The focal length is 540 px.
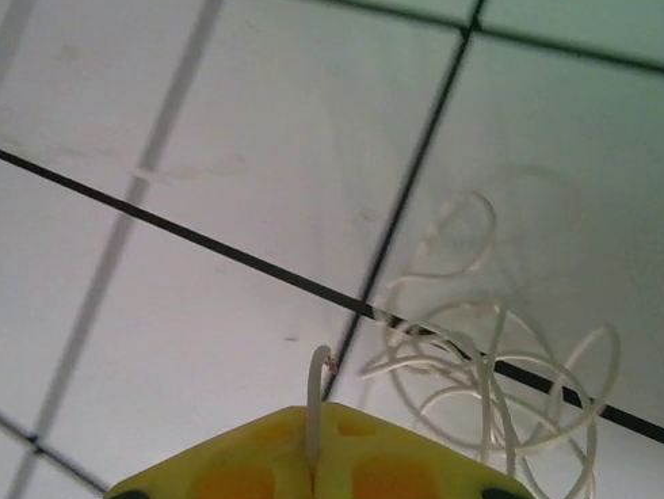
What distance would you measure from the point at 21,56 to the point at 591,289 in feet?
0.816

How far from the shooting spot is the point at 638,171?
16.1 cm

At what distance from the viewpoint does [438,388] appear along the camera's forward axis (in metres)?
0.169

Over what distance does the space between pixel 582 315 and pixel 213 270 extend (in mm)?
121

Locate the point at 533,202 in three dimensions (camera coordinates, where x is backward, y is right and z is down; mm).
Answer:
(-168, 62, -14)

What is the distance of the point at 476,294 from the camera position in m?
0.169

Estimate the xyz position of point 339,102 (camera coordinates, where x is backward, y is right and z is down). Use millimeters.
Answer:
(-188, 2, -52)

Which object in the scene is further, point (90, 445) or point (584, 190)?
point (90, 445)

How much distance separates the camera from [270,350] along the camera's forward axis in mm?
184

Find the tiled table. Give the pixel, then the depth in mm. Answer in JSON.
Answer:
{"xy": [71, 109], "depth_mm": 220}

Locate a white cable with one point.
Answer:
(461,373)

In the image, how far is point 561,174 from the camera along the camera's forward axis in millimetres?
167

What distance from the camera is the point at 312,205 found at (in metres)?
0.186

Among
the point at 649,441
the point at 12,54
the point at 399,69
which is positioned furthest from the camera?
the point at 12,54

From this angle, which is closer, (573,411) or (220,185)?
(573,411)

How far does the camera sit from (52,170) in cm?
21.8

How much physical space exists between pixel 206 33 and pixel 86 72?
0.058m

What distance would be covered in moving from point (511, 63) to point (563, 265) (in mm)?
67

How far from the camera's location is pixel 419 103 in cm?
18.1
